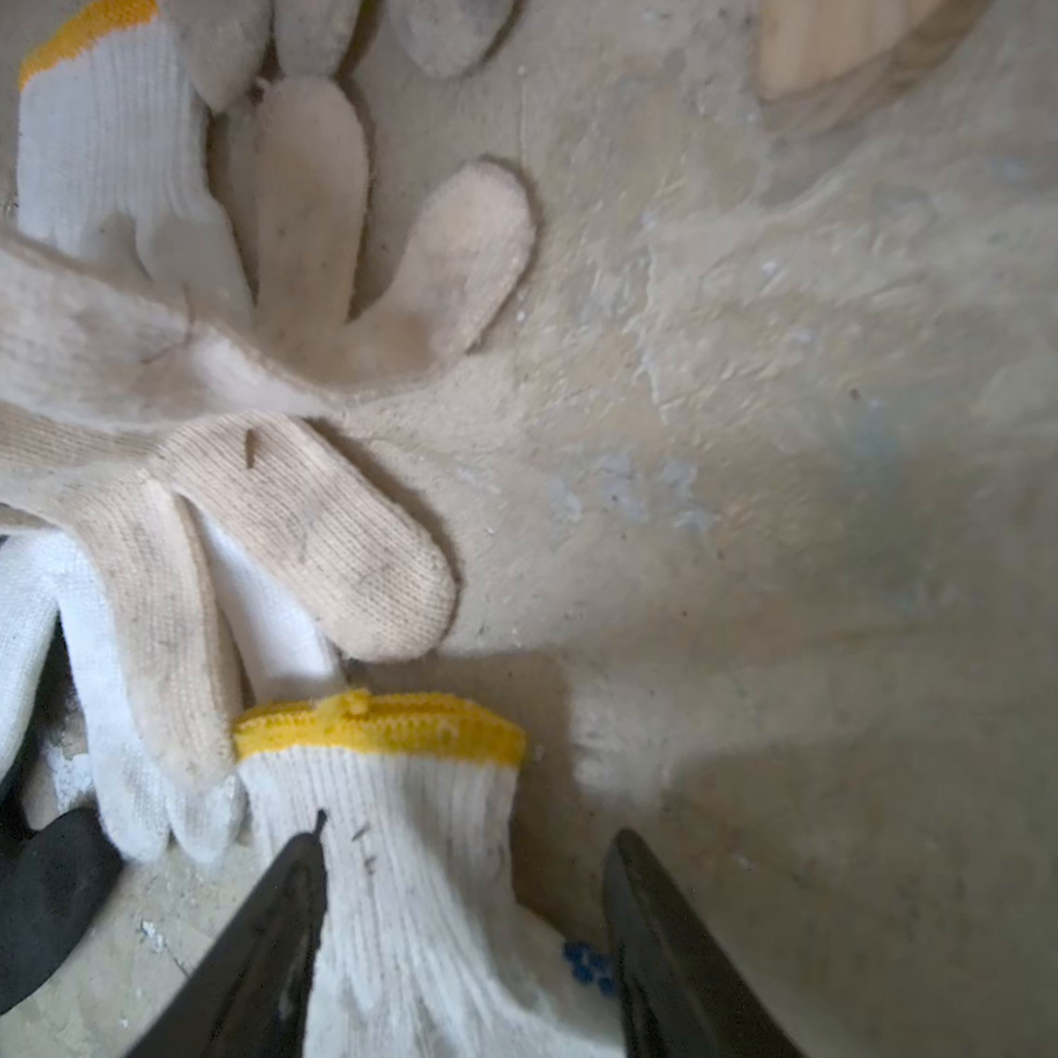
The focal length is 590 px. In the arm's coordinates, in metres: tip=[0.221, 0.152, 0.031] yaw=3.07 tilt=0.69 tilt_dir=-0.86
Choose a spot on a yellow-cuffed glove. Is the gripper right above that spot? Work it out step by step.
Yellow-cuffed glove: at (404, 823)
Going straight down, the gripper lands at: (479, 848)
Gap right in the image: about -0.013 m
Gap up in the image: about 0.002 m
Image right, in the arm's axes = (cos(yaw), sin(yaw)) = (cos(3.07), sin(3.07)) = (-0.997, 0.072)
Image up, in the arm's axes = (-sin(yaw), cos(yaw)) = (-0.072, -0.997)
Move = gap right * image right + gap up * image up = -0.013 * (-0.997, 0.072) + 0.002 * (-0.072, -0.997) = (0.013, -0.003) m
New position = tip + move = (0.221, 0.152) + (0.013, -0.003) = (0.234, 0.149) m
Distance to move = sqrt(0.013^2 + (-0.003)^2) = 0.013 m
Lined up (within 0.02 m)? 0.013 < 0.02, so yes
